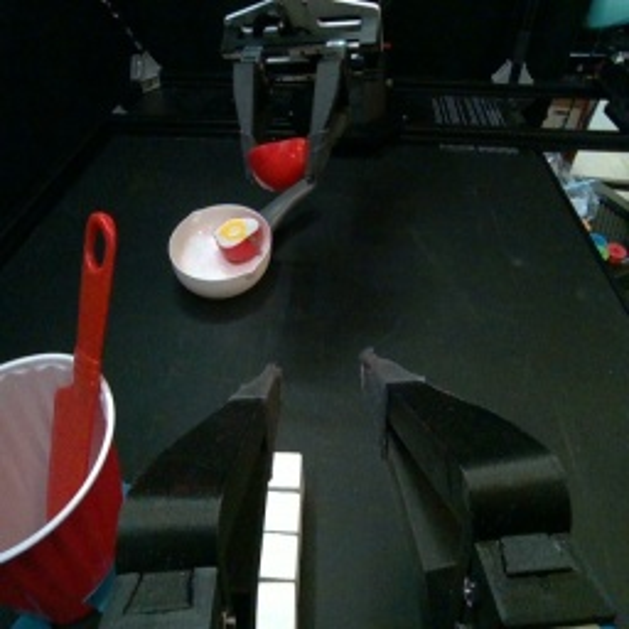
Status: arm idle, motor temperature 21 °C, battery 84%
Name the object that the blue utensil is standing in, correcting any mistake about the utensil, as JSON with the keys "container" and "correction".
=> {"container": "red cup with a white rim", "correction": "the utensil is red, not blue"}
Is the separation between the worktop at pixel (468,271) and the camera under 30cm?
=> no
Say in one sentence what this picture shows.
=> Two robot grippers work over a black surface, the far one holding a red object near a small pale pan, with a cup holding a utensil on the left and a row of white blocks at the front.
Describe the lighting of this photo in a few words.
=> Dim, with dark surroundings
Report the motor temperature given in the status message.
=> 21 °C
